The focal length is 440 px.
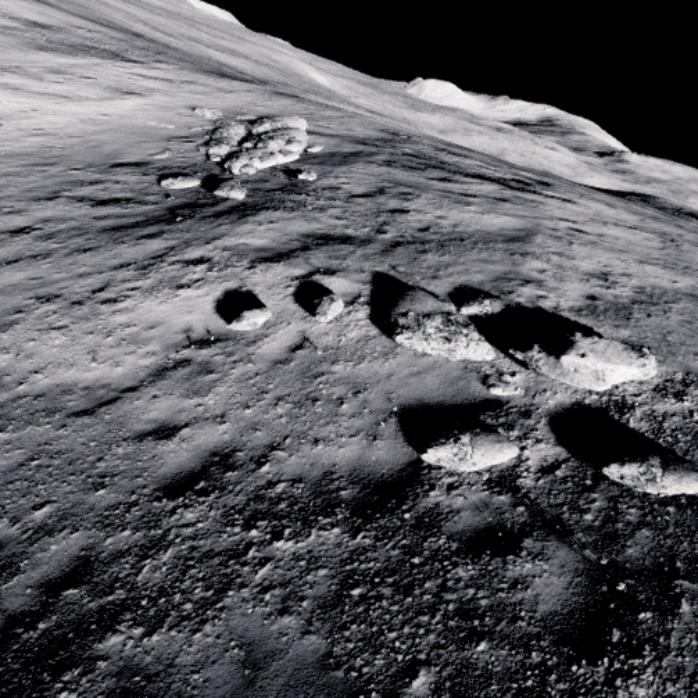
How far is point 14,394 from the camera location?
650 cm

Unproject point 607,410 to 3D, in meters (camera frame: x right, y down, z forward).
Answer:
(3.50, 0.85, 6.01)

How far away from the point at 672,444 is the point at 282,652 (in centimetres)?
529

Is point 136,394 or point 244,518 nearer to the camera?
point 244,518

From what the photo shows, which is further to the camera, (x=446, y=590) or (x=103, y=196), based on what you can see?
(x=103, y=196)

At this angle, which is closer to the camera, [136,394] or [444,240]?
[136,394]

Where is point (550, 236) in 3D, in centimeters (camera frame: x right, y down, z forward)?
(509, -280, 1158)

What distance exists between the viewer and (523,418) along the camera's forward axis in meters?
5.77

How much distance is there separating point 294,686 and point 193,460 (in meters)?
2.84

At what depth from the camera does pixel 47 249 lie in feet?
32.6

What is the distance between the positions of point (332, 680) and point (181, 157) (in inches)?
599

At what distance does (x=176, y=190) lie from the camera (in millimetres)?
12540

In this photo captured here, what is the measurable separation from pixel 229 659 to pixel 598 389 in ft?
17.9

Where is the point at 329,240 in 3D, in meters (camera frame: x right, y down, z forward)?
(-0.44, -2.37, 10.14)

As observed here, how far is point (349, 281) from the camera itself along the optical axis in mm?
8371

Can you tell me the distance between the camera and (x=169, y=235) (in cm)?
1001

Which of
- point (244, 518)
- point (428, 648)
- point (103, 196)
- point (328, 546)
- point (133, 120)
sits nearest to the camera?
point (428, 648)

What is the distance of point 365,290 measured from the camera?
812 cm

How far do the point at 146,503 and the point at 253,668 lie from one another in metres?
2.23

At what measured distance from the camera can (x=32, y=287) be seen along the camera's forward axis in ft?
28.3

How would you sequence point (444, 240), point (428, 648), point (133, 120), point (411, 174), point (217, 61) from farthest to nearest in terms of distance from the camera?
point (217, 61), point (133, 120), point (411, 174), point (444, 240), point (428, 648)

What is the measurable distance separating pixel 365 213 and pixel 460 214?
2.59 metres

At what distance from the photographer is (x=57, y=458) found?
541 cm
